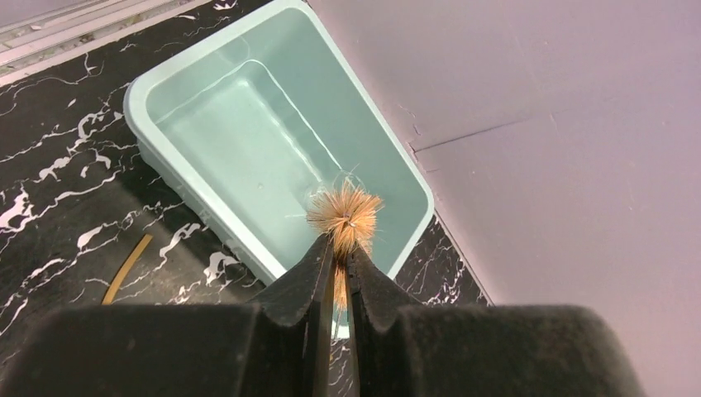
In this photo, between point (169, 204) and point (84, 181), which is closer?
point (84, 181)

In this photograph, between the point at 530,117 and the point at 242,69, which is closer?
the point at 242,69

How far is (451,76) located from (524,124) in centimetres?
12.1

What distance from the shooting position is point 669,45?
0.354 m

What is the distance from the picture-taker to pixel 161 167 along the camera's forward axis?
38.5 cm

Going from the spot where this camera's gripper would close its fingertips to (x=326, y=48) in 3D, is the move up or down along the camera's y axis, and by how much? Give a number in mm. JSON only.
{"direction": "up", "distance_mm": 181}

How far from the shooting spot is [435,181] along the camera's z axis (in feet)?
2.140

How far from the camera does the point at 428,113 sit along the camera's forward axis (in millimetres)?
572

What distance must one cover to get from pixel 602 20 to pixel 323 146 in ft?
1.114

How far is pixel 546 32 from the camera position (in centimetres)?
40.8

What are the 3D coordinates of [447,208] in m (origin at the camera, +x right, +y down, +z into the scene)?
(0.195, 0.013, 0.672)

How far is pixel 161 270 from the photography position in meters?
0.381

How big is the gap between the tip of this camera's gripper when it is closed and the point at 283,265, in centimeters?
33.0

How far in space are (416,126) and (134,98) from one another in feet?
1.460

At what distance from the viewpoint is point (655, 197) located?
448mm

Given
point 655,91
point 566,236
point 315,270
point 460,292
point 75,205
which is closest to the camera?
point 315,270

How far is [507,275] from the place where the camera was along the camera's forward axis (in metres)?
0.690

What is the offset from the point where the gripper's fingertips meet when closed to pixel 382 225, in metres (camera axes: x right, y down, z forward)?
(0.049, 0.011, 0.285)

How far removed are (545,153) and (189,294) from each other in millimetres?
496

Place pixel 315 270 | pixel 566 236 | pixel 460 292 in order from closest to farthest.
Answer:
pixel 315 270
pixel 566 236
pixel 460 292

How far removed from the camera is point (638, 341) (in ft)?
1.978

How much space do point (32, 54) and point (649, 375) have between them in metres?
1.007

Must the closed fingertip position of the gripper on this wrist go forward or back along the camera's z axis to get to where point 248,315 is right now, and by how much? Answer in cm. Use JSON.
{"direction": "back", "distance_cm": 11.3}

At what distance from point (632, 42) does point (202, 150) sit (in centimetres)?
48.1

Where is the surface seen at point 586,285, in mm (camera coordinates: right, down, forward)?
(408, 141, 595)

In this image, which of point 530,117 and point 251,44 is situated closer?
point 251,44

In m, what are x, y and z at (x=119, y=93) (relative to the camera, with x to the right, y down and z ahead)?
(-0.239, -0.116, 0.376)
